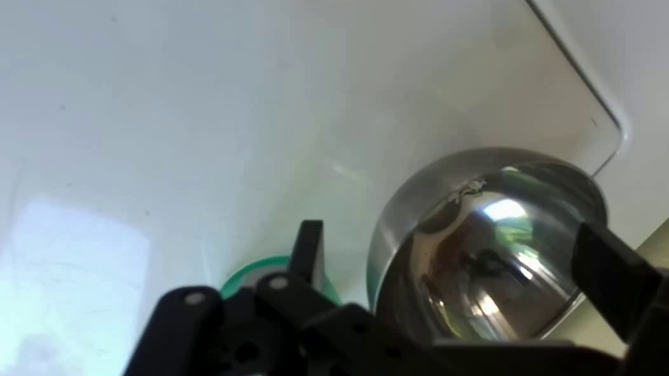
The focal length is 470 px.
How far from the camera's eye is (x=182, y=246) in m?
0.233

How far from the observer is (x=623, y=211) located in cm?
30.1

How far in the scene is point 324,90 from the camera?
0.216 m

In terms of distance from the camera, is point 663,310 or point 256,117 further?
point 256,117

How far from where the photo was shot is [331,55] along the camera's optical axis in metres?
0.209

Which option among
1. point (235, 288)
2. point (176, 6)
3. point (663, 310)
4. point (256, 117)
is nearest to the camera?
point (663, 310)

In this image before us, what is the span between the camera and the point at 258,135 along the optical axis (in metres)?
0.217

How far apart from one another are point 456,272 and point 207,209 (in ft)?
0.444

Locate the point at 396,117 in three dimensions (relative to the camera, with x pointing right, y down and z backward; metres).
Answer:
(0.031, -0.035, -0.231)

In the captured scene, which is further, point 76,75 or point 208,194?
point 208,194

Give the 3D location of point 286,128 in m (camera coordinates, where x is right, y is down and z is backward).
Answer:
(-0.022, -0.028, -0.219)

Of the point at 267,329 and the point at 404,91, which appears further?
the point at 404,91

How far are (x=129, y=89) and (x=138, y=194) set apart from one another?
4.8 centimetres

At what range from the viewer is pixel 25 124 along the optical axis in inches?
7.55

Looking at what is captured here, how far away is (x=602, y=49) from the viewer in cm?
24.0

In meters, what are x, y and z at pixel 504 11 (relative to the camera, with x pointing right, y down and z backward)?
(0.081, -0.085, -0.219)

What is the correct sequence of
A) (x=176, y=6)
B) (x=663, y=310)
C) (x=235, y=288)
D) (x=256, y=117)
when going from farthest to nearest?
(x=235, y=288) > (x=256, y=117) > (x=176, y=6) > (x=663, y=310)

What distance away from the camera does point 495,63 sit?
0.230 meters

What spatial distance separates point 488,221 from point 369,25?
0.120 meters

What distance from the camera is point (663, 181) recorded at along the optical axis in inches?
11.70

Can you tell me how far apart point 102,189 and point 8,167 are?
0.035 m

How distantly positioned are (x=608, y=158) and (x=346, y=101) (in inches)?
6.77

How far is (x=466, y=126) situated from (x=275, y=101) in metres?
0.101
